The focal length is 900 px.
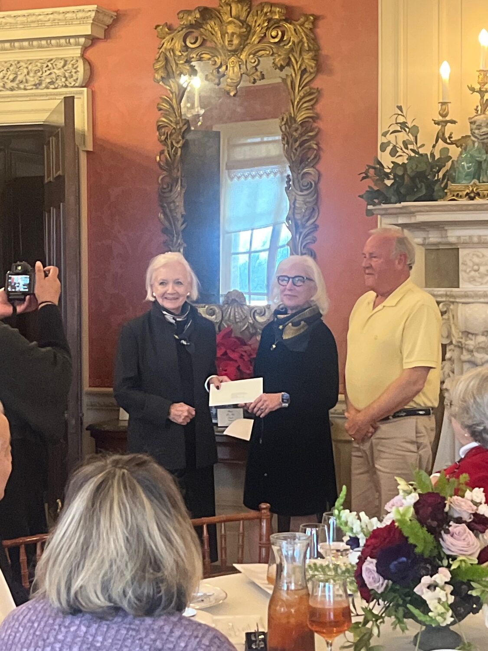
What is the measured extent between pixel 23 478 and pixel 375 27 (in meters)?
2.88

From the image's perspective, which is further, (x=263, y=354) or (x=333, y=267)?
(x=333, y=267)

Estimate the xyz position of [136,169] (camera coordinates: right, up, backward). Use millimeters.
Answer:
(-592, 863, -4949)

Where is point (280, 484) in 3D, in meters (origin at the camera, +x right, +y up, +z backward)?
(0.15, -0.65, -3.67)

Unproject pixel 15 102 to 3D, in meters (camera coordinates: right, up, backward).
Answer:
(-1.29, 1.26, -5.05)

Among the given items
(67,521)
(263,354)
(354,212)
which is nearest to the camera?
(67,521)

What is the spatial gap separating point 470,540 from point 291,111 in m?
3.45

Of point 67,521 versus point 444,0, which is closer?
point 67,521

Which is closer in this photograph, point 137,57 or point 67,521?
point 67,521

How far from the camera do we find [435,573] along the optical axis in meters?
1.48

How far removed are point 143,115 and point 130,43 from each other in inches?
15.7

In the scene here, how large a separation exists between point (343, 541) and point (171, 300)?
199cm

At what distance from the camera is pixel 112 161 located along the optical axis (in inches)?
196

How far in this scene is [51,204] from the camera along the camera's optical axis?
4.83 metres

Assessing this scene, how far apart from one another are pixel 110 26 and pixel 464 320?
2547 mm

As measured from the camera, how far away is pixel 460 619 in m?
1.53

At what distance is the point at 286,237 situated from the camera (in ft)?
15.3

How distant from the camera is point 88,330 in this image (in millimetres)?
5078

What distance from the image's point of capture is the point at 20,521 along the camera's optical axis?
2869 mm

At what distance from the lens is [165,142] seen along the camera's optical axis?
4848 millimetres

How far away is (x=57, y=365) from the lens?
2928mm

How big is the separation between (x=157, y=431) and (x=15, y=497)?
793 mm

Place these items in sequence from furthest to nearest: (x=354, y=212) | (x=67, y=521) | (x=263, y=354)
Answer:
(x=354, y=212) → (x=263, y=354) → (x=67, y=521)
